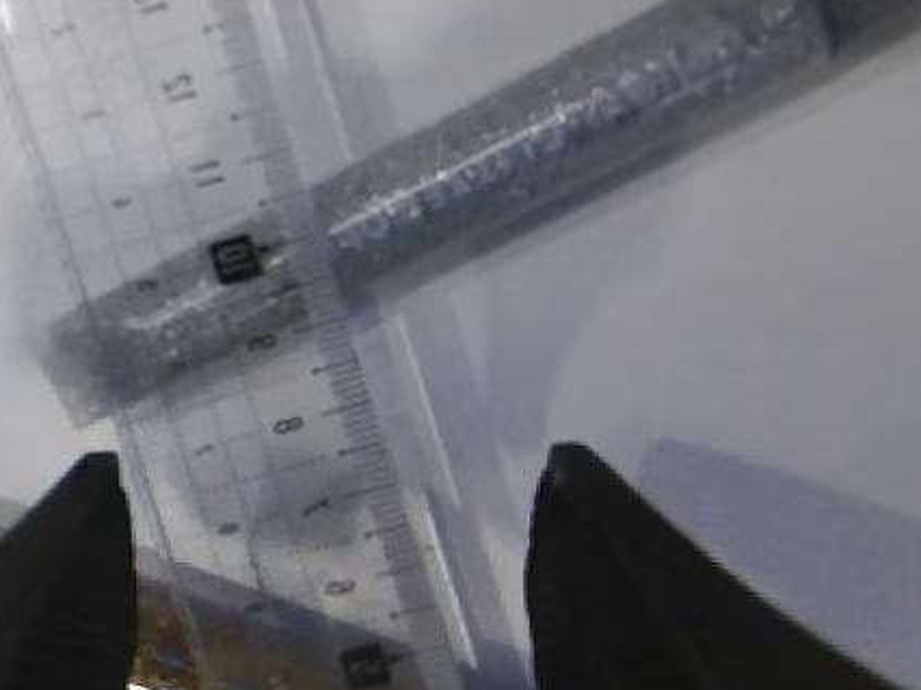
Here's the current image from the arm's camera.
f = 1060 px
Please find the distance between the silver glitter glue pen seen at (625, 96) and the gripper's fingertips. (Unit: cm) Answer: 5.4
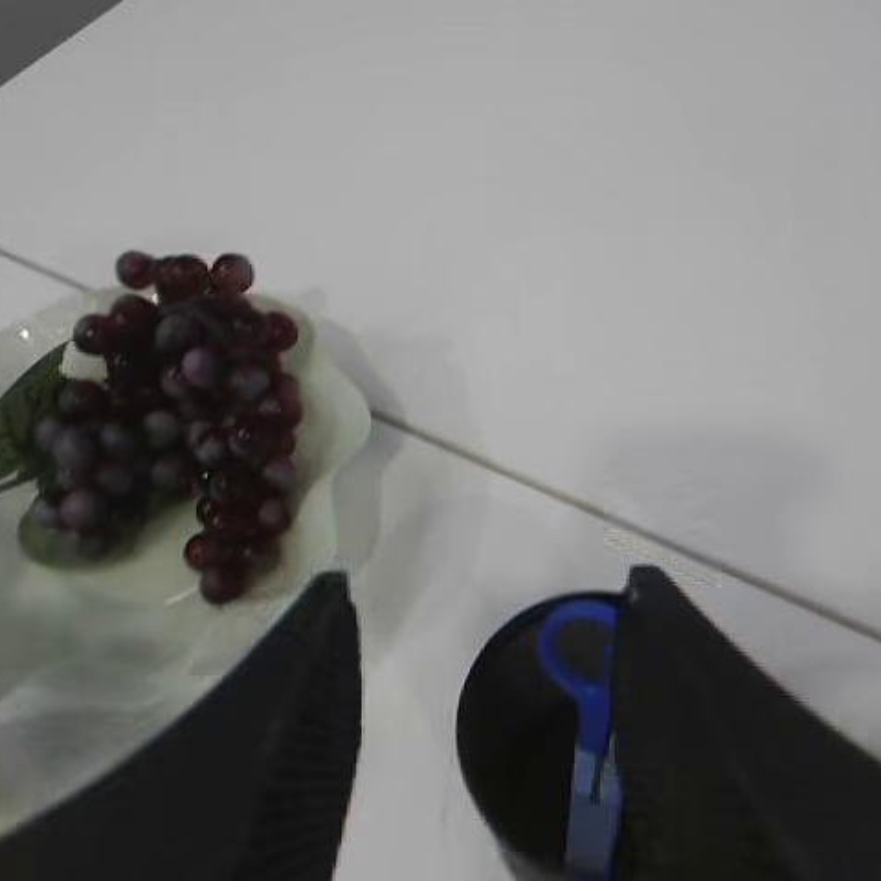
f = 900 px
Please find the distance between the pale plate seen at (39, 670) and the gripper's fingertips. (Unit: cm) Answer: 29.3
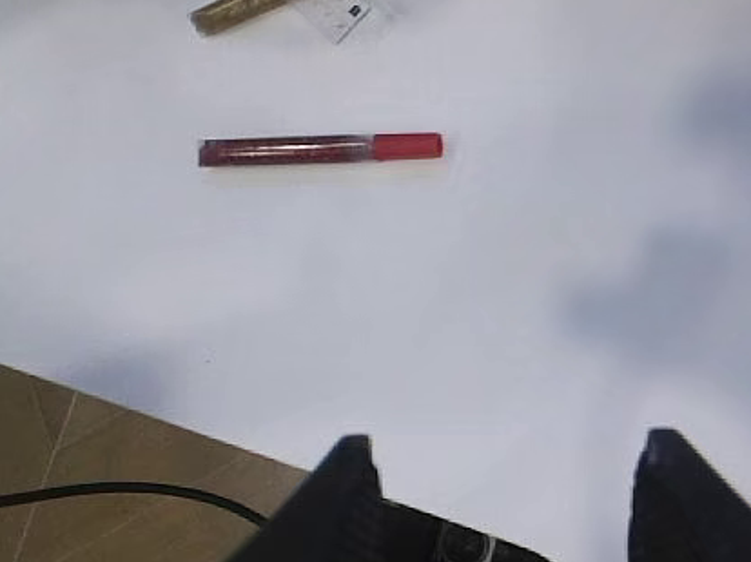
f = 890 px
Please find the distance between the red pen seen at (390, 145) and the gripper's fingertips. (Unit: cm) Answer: 33.0
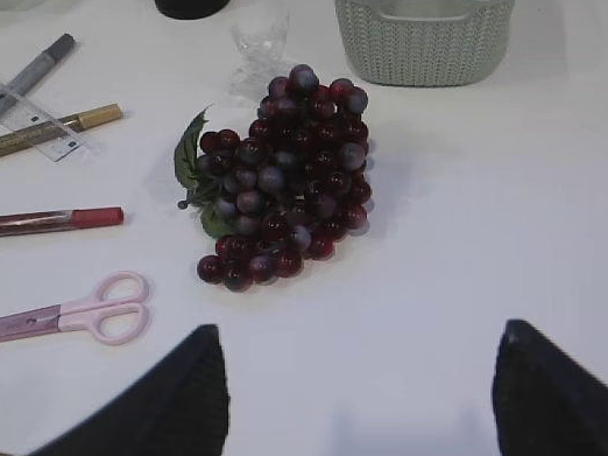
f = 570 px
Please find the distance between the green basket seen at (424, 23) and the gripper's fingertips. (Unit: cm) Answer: 37.2
